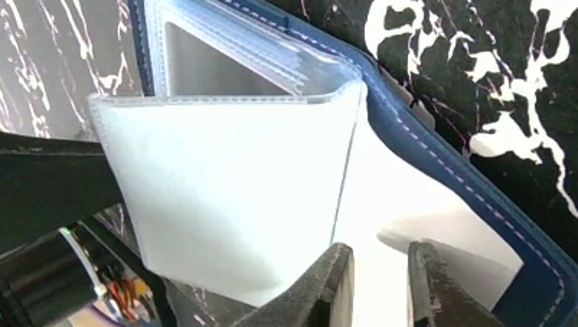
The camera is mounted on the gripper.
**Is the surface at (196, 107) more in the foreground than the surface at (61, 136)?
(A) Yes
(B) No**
A

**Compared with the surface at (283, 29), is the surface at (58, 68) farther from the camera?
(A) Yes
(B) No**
A

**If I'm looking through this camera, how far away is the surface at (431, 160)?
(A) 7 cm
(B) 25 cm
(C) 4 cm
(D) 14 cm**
D

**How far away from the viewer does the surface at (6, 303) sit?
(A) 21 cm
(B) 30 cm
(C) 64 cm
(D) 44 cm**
D

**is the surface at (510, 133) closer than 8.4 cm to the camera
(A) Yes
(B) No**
B

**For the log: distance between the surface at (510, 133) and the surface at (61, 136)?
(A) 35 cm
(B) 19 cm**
A

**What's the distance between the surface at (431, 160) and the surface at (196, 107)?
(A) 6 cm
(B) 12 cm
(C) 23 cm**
A

